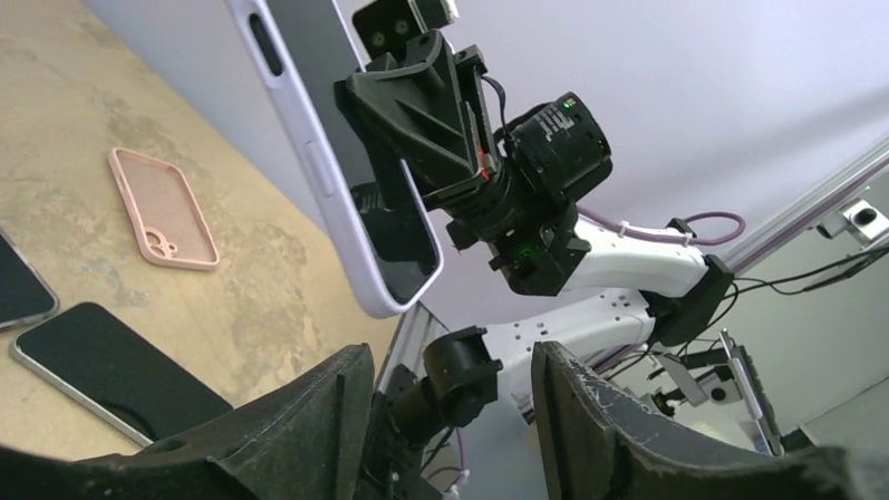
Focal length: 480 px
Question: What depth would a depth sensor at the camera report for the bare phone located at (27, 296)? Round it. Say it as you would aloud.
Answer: thirteen inches

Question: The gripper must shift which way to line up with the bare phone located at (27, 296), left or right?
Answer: left

